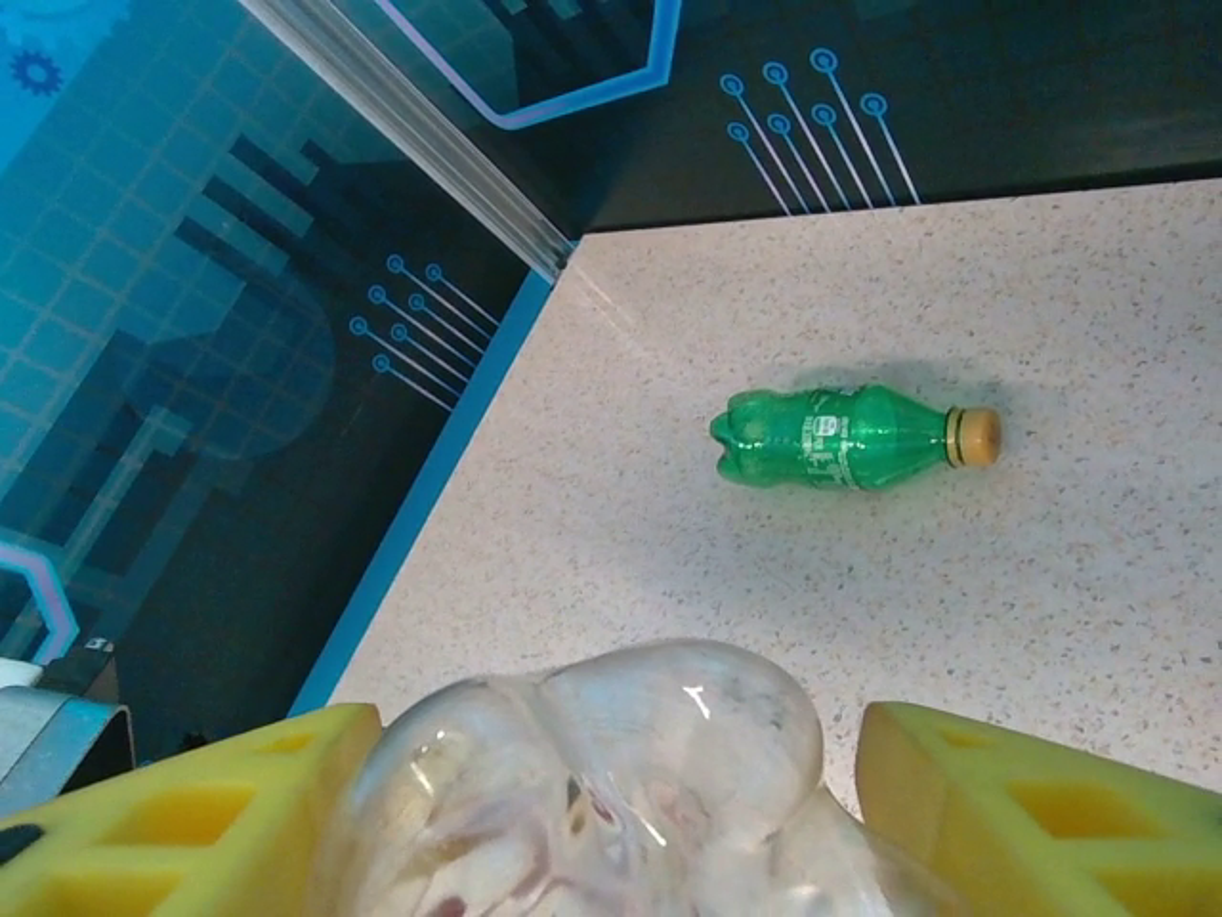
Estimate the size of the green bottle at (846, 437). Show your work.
True span ≈ 16.1 cm
Edges: (713, 437), (999, 437)
Span in pixels = 999 − 713 = 286 px
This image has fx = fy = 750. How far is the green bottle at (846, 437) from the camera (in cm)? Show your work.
Distance = focal length × true span / span in pixels = 750 × 16.1 / 286 = 42.2 cm
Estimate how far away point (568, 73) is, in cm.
58.1
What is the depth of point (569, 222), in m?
0.790
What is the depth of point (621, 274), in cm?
71.5
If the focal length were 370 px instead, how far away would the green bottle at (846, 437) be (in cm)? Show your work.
Distance = focal length × true span / span in pixels = 370 × 16.1 / 286 = 20.8 cm
